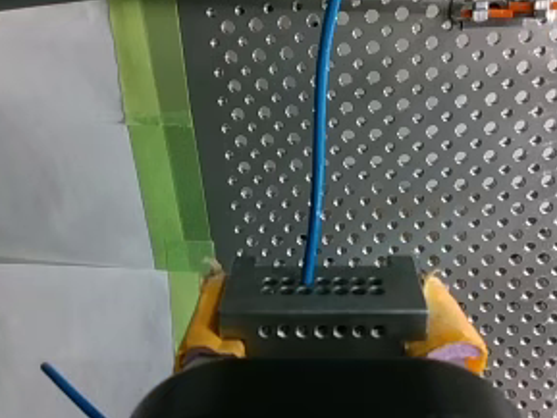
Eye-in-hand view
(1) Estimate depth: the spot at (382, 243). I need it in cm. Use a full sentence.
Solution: The camera is separated from the spot at (382, 243) by 44.3 cm.
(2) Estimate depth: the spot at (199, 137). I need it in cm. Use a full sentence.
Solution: The camera is separated from the spot at (199, 137) by 43.9 cm.
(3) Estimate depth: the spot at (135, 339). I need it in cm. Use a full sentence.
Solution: The camera is separated from the spot at (135, 339) by 51.0 cm.
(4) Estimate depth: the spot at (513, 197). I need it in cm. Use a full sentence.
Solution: The camera is separated from the spot at (513, 197) by 41.4 cm.
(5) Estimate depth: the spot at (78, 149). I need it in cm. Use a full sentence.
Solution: The camera is separated from the spot at (78, 149) by 45.9 cm.
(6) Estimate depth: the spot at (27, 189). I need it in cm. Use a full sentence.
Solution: The camera is separated from the spot at (27, 189) by 48.1 cm.
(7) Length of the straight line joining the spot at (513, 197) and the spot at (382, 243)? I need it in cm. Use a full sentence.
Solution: The spot at (513, 197) and the spot at (382, 243) are 10.1 cm apart.
